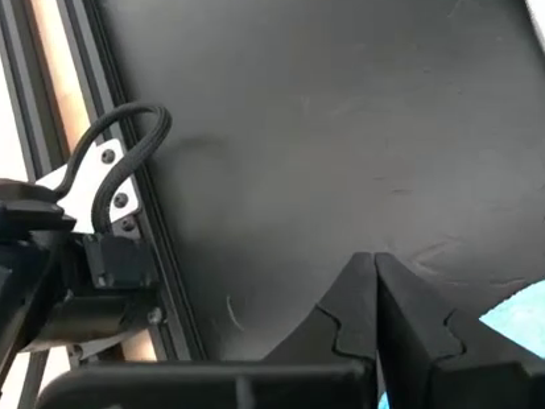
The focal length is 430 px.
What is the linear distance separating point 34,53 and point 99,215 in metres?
0.179

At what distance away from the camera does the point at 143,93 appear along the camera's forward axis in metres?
0.303

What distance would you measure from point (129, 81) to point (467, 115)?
225 mm

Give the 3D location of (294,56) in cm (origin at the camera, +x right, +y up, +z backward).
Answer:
(1.4, 9.2, -26.4)

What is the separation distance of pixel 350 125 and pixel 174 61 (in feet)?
0.444

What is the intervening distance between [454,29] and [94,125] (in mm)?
216

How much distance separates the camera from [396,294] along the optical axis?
0.078m

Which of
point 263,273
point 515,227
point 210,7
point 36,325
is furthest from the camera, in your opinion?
point 210,7

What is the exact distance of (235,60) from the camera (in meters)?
0.281

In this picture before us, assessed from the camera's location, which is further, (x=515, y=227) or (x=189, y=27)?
(x=189, y=27)

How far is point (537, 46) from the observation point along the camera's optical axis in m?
0.207

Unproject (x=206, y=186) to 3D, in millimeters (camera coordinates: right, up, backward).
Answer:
(-39, 11, -270)

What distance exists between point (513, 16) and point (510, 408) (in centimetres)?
24.2

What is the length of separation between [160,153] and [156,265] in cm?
8.8

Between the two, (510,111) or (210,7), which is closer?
(510,111)

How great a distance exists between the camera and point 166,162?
28.4cm

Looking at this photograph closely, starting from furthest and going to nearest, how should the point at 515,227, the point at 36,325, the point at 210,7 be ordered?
1. the point at 210,7
2. the point at 515,227
3. the point at 36,325

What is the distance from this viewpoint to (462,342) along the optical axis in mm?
59

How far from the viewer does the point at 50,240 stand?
0.156 m

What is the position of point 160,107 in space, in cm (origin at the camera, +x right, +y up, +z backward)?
(-6.5, 5.7, -26.4)

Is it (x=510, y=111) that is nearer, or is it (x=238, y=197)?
(x=510, y=111)

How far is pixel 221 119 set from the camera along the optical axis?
0.276 meters

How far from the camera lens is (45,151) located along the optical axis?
0.989 ft
